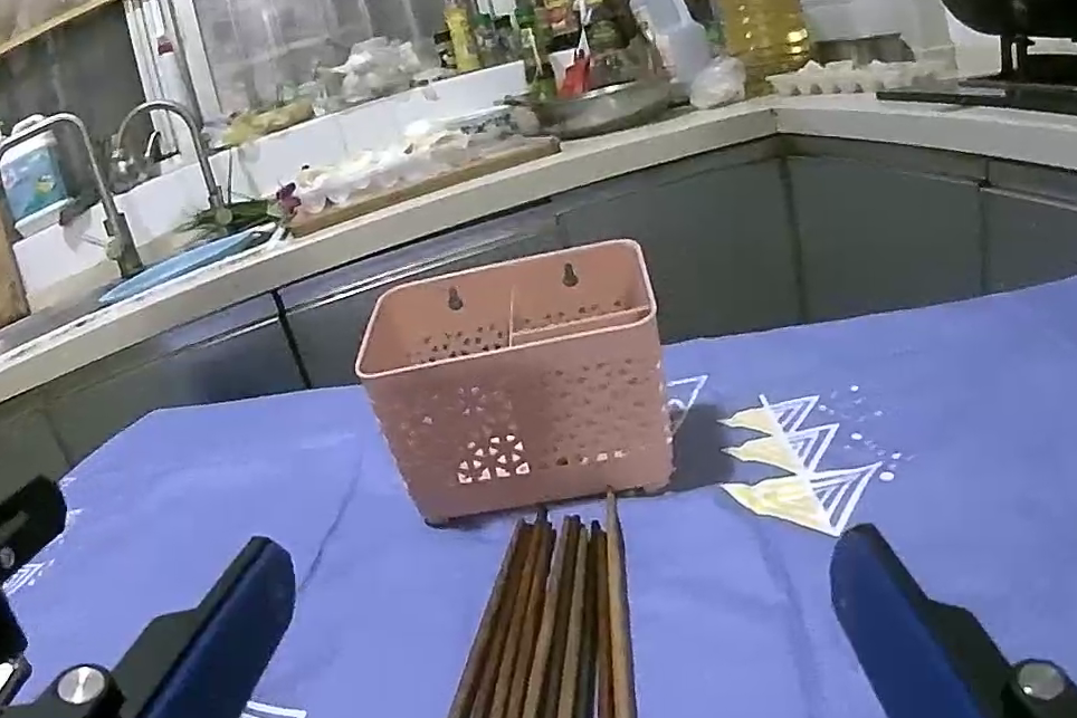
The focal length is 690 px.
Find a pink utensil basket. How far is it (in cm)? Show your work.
Location: (516, 380)
Edge pixels: (371, 405), (661, 362)
Size in pixels = √((661 − 371)² + (405 − 362)²) = 293 px
Actual size ≈ 15.8 cm
Distance = focal length × actual size / size in pixels = 690 × 15.8 / 293 = 37.2 cm
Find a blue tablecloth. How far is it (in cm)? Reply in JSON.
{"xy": [1001, 441], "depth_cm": 33.6}
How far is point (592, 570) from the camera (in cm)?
33.0
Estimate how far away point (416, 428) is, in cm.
37.0
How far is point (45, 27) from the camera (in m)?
1.023
